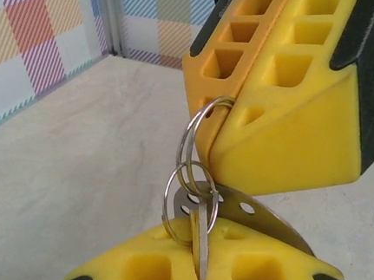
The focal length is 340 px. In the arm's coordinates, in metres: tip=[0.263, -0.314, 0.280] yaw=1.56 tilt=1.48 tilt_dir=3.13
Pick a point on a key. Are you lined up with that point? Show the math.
Key: pixel (201, 236)
Spot straight below the gripper: (201, 239)
Error right in the picture ≈ 0.000 m
Error up in the picture ≈ -0.013 m
Picture right, in the arm's axes = (cos(yaw), sin(yaw)) = (cos(1.56), sin(1.56)) = (0.011, 1.000)
Picture up, in the arm's axes = (-sin(yaw), cos(yaw)) = (-1.000, 0.011)
Move = error right · picture right + error up · picture up = 0.000 · (0.011, 1.000) + (-0.013) · (-1.000, 0.011) = (0.013, 0.000) m
Target = tip + move = (0.263, -0.314) + (0.013, 0.000) = (0.276, -0.314) m
Distance to move = √(0.013² + 0.000²) = 0.013 m
Lined up (within 0.02 m)? 0.013 < 0.02, so yes
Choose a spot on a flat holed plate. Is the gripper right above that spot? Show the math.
Flat holed plate: pixel (241, 207)
Spot straight below the gripper: (201, 239)
Error right in the picture ≈ 0.010 m
Error up in the picture ≈ -0.003 m
Picture right, in the arm's axes = (cos(yaw), sin(yaw)) = (cos(1.56), sin(1.56)) = (0.011, 1.000)
Picture up, in the arm's axes = (-sin(yaw), cos(yaw)) = (-1.000, 0.011)
Move = error right · picture right + error up · picture up = 0.010 · (0.011, 1.000) + (-0.003) · (-1.000, 0.011) = (0.003, 0.010) m
Target = tip + move = (0.263, -0.314) + (0.003, 0.010) = (0.266, -0.304) m
Distance to move = √(0.003² + 0.010²) = 0.010 m
Lined up (within 0.02 m)? 0.010 < 0.02, so yes
